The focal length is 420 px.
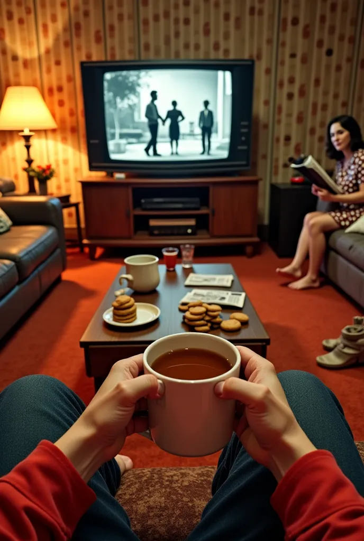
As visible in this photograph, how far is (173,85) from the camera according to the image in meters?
3.45

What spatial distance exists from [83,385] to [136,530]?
1.10 m

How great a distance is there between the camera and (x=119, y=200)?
3.54m

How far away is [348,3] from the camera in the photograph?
11.6 ft

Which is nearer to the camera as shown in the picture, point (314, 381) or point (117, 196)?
point (314, 381)

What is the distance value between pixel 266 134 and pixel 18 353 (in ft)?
9.58

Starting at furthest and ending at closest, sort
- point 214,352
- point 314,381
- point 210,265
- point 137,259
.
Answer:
point 210,265
point 137,259
point 314,381
point 214,352

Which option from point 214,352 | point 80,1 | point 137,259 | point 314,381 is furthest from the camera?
point 80,1

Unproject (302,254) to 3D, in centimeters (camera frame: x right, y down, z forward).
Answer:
(86, -11, 300)

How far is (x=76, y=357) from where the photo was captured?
201 cm

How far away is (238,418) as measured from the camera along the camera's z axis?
0.57m

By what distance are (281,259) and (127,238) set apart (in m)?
1.31

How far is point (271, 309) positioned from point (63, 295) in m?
1.35

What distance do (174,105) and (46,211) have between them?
1.44 m

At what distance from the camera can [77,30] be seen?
3.58m

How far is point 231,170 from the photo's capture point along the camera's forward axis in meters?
3.65

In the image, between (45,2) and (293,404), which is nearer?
(293,404)

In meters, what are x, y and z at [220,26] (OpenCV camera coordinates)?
(0.33, -2.08, 3.59)

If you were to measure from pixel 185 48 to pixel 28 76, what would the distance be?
139 centimetres

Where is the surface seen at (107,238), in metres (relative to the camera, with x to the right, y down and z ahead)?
(-0.64, -0.28, 3.62)

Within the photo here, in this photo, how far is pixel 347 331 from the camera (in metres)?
1.86

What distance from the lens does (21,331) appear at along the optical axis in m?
2.28

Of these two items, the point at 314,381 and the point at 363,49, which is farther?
the point at 363,49
